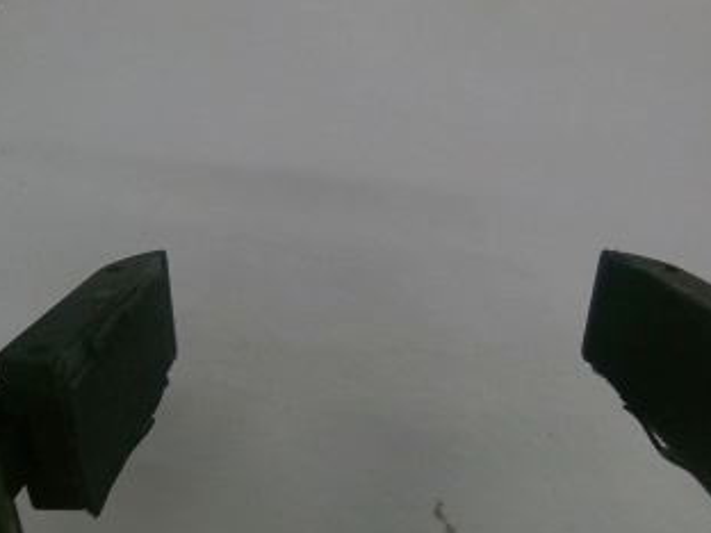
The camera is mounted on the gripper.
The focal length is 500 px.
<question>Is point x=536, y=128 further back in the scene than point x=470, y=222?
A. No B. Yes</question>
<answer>B. Yes</answer>
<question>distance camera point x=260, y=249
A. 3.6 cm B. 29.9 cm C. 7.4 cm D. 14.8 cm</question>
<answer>D. 14.8 cm</answer>
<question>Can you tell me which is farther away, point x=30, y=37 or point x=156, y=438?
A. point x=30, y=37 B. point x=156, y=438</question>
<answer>A. point x=30, y=37</answer>
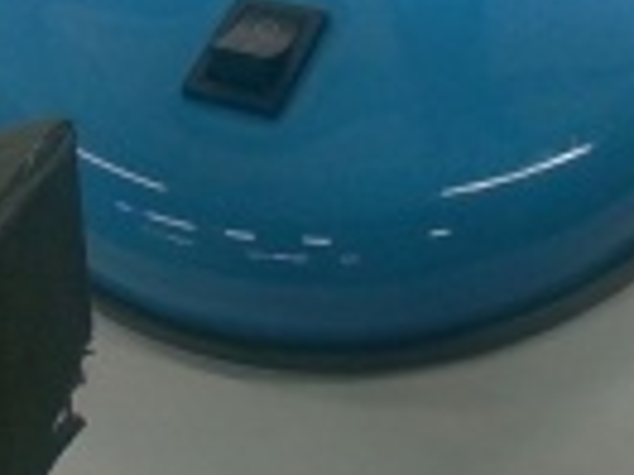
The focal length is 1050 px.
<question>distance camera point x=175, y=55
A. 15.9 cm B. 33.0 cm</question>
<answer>A. 15.9 cm</answer>
